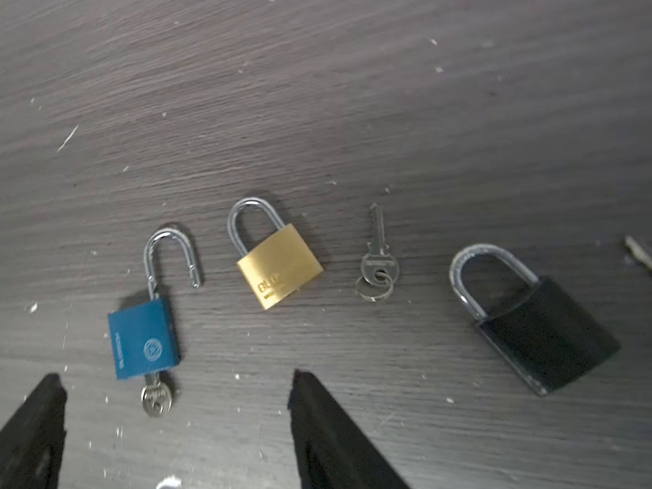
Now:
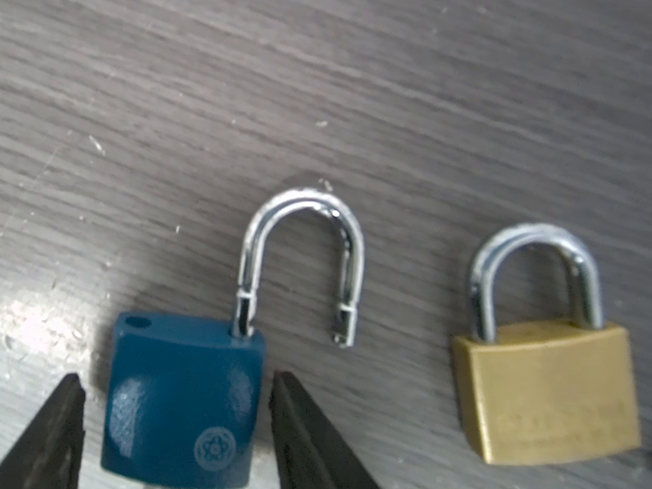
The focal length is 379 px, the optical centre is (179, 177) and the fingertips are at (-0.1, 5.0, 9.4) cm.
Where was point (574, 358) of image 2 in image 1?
[275, 245]
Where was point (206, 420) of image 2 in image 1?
[146, 337]
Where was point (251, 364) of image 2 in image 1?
[159, 307]
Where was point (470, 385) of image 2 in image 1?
[247, 279]
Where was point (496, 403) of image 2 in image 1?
[255, 281]
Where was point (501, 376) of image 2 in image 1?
[252, 268]
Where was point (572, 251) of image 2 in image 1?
[256, 203]
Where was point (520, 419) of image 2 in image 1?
[267, 283]
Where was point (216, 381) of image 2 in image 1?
[145, 319]
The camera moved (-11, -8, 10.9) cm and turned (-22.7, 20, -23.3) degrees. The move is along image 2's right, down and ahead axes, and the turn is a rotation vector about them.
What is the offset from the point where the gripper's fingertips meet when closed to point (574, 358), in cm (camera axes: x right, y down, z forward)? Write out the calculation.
Match in image 1: (275, 245)
Lens distortion: small
Corrected for the turn = (275, 245) rotated by (22.7, -20, 23.3) degrees = (139, 101)
Parallax in x = 139 − 574 = -435 px
Pixels from centre = 139 − 179 = -40 px
Depth = (focal length × move right − pixels from centre × move ahead) ÷ parallax = (379 × (-11) − (-40) × 10.9) ÷ (-435) = (-4169 − (-436)) ÷ (-435) = -3733 ÷ (-435) = 8.6 cm
Right of the camera ≈ 9.0 cm
Down from the camera ≈ 3.8 cm
Offset = (right, down, depth) − fingertips = (9.0, 3.8, 8.6) − (-0.1, 5.0, 9.4) = (9.1, -1.2, -0.8) cm
Would the fingertips close on that exact spot? no
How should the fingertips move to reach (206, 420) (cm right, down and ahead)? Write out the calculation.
Match in image 1: (146, 337)
Lens distortion: small
Corrected for the turn = (146, 337) rotated by (22.7, -20, 23.3) degrees = (-22, 135)
Parallax in y = 135 − 420 = -285 px
Pixels from centre = 135 − 177 = -42 px
Depth = (focal length × move down − pixels from centre × move ahead) ÷ parallax = (379 × (-8) − (-42) × 10.9) ÷ (-285) = (-3032 − (-457.8)) ÷ (-285) = -2574.2 ÷ (-285) = 9.0 cm
Right of the camera ≈ 0.7 cm
Down from the camera ≈ 5.4 cm
Offset = (right, down, depth) − fingertips = (0.7, 5.4, 9.0) − (-0.1, 5.0, 9.4) = (0.8, 0.4, -0.4) cm
Would the fingertips close on that exact spot? yes
